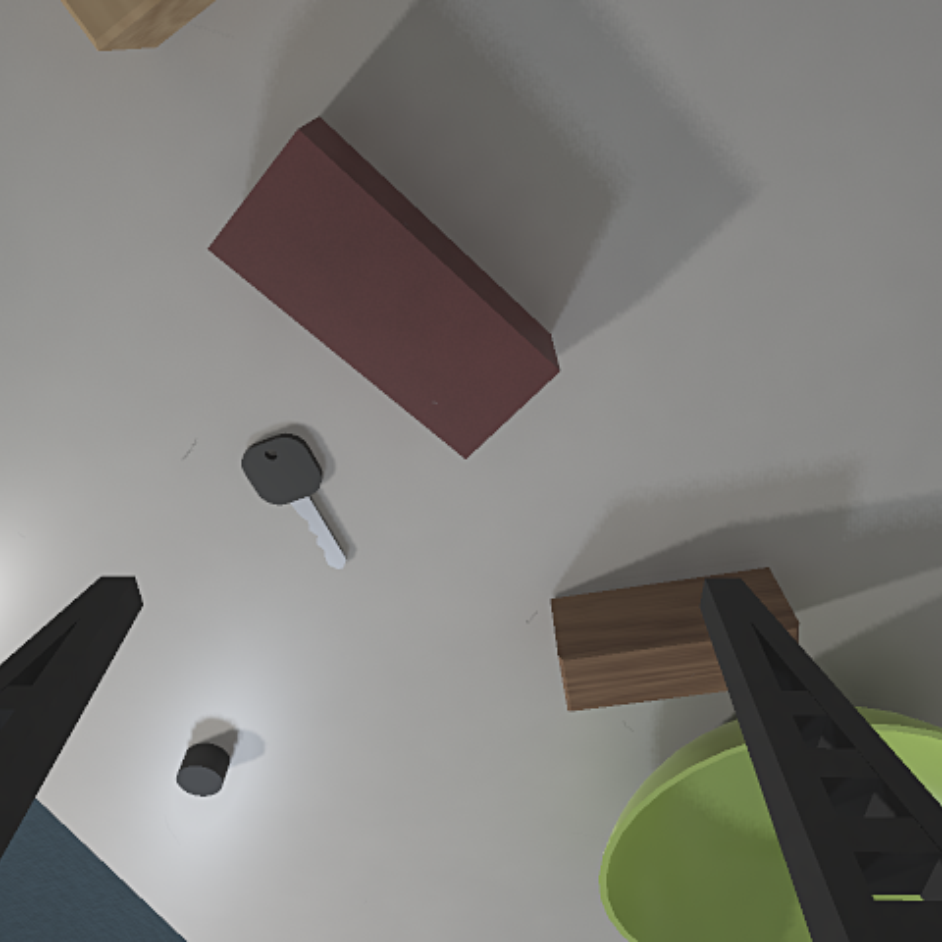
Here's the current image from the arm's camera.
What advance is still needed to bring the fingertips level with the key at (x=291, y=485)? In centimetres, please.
13.8 centimetres along the approach axis.
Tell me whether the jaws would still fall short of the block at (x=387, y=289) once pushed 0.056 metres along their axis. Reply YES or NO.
YES
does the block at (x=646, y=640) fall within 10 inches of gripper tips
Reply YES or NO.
YES
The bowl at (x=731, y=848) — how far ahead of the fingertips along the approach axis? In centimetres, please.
The bowl at (x=731, y=848): 13.8 centimetres.
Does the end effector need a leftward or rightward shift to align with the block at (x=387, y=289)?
Left.
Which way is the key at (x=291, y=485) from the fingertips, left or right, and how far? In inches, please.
From here, 2.2 inches left.
